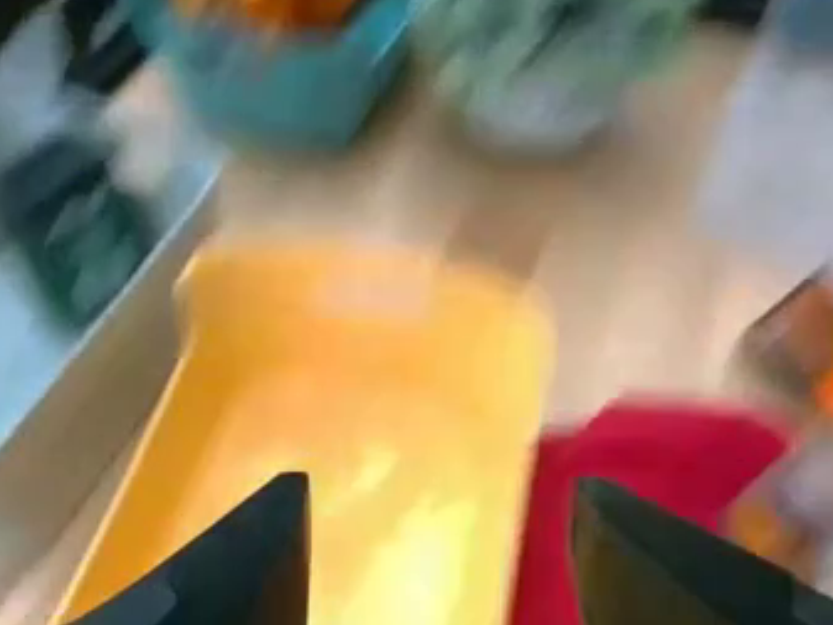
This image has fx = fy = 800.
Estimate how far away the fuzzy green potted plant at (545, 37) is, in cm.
40.3
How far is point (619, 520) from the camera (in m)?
0.090
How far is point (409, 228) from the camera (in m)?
0.438
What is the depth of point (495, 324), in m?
0.309
